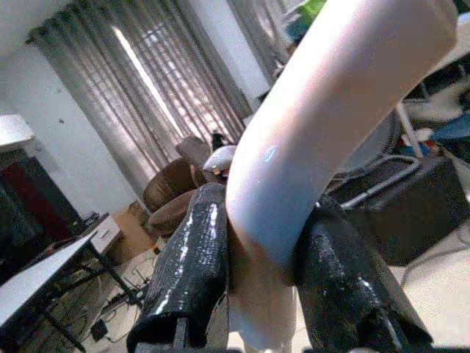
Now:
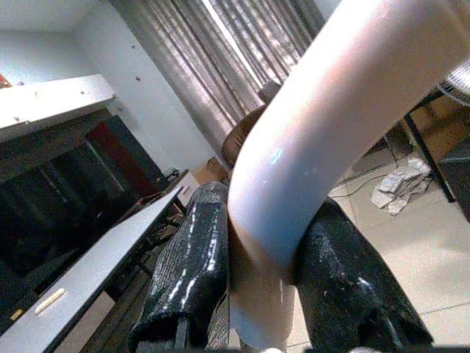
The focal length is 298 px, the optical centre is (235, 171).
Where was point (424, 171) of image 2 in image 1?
hidden
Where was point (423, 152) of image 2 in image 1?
hidden
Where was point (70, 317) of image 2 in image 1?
out of view
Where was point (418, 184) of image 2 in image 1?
hidden
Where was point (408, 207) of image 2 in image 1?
hidden
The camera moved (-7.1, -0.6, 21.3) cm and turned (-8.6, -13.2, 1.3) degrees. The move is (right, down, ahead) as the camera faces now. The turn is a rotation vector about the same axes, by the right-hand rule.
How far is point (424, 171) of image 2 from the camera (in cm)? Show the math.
In image 1: hidden, so can't triangulate
Depth by eye ≈ 131.0 cm
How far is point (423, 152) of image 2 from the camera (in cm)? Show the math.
In image 1: hidden, so can't triangulate
Depth by eye ≈ 112.8 cm
